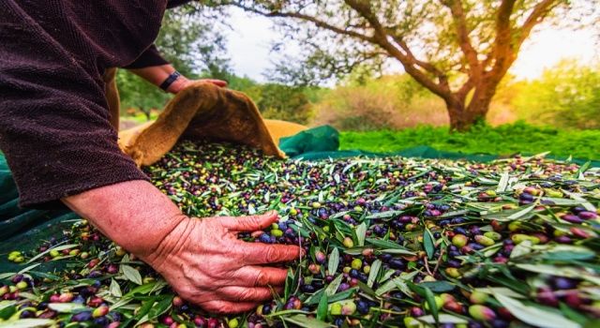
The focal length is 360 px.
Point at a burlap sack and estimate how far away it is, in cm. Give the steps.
Pixel: (205, 125)
Edges: (119, 134), (305, 126)
Size in the image = sqrt((305 - 119)^2 + (134 - 126)^2) = 186 px
Actual size: about 58.0 cm
Distance = focal length * actual size / size in the image = 360 * 58.0 / 186 = 112.3 cm
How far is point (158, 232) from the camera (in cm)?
48.4
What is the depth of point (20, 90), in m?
0.458
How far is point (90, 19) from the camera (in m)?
0.528
